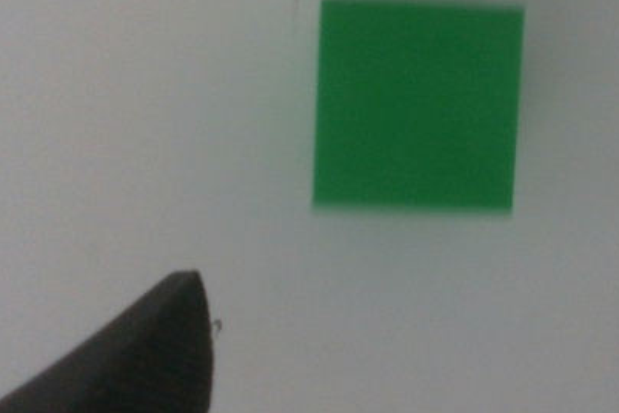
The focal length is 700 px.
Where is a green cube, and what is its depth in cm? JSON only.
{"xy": [418, 105], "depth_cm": 16.0}
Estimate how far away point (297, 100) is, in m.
0.21
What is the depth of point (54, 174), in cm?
20.4
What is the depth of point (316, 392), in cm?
21.4
